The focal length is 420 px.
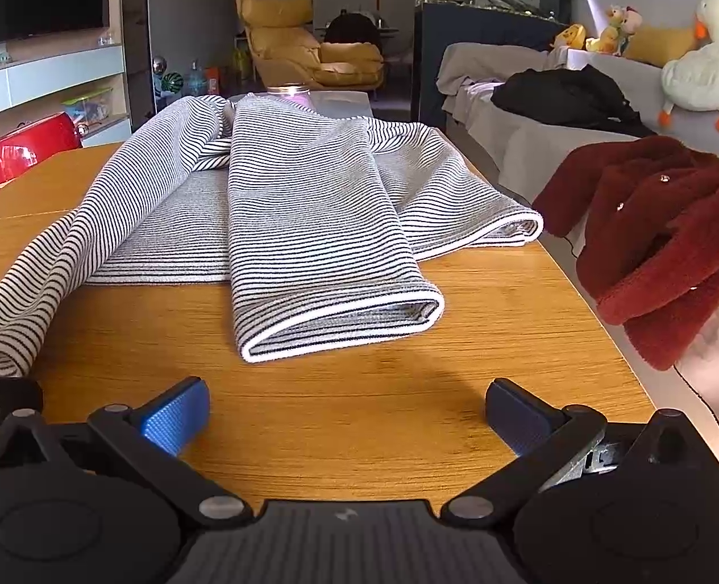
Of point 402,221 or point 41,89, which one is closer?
point 402,221

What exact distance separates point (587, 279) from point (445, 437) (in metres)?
0.609

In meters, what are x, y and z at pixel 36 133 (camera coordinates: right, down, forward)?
(-0.648, -0.316, 0.624)

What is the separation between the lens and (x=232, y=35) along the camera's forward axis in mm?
4945

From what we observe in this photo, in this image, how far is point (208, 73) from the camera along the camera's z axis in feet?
12.913

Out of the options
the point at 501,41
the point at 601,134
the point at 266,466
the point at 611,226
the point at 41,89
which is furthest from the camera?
the point at 501,41

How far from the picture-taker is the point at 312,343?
0.581 feet

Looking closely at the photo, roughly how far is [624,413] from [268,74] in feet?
8.525

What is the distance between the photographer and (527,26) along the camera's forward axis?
2044 mm

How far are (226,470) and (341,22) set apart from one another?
413.9 centimetres

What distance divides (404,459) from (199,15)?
4930 millimetres

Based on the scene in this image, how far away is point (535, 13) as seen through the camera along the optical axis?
2108 millimetres

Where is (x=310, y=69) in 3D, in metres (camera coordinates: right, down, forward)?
(-0.268, -1.233, 2.109)

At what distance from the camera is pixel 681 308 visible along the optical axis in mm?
462

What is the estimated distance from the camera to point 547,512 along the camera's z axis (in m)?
0.052

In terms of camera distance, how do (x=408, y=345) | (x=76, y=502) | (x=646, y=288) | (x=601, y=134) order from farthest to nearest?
(x=601, y=134)
(x=646, y=288)
(x=408, y=345)
(x=76, y=502)

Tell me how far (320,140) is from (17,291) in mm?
274

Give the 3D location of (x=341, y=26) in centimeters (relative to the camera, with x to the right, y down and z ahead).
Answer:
(-15.3, -244.4, 336.1)

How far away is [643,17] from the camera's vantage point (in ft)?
4.524

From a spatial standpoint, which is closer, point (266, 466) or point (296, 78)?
point (266, 466)

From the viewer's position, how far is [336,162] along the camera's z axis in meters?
0.326

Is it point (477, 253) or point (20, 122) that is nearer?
point (477, 253)

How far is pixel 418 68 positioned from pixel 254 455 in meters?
2.625
